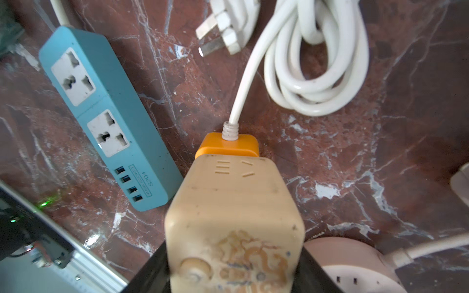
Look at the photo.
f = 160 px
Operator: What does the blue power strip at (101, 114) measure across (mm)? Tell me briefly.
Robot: 57 millimetres or so.
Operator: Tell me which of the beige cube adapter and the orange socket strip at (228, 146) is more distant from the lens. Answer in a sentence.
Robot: I think the orange socket strip.
